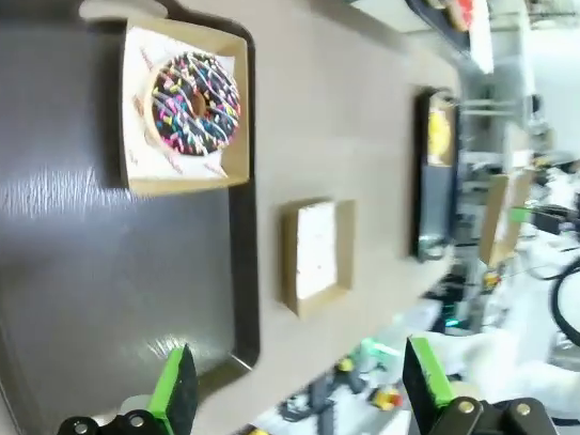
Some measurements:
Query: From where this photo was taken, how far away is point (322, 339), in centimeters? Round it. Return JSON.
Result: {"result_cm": 58}
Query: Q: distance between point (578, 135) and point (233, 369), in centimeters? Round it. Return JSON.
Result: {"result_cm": 440}
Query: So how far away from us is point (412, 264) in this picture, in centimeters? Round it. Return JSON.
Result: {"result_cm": 83}
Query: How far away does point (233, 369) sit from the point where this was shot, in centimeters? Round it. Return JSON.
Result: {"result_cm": 41}
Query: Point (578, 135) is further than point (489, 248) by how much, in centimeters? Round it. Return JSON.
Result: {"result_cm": 275}
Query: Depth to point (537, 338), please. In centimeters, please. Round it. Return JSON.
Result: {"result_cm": 265}
